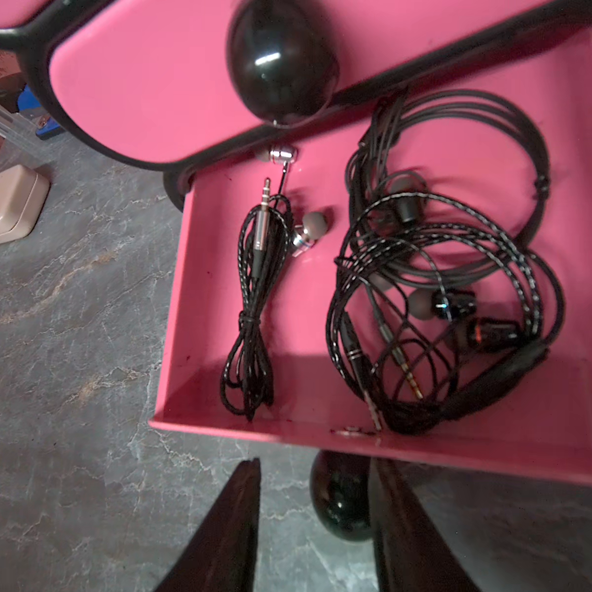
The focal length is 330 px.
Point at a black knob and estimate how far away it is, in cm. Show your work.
Pixel: (281, 52)
Endpoints: (227, 63), (337, 63)
Apparent size = 337 − 227 = 110 px
Actual size ≈ 2.8 cm
Depth = focal length × actual size ÷ apparent size = 330 × 2.8 ÷ 110 = 8.4 cm
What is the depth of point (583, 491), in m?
0.105
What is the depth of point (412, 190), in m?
0.133
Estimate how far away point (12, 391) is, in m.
0.273
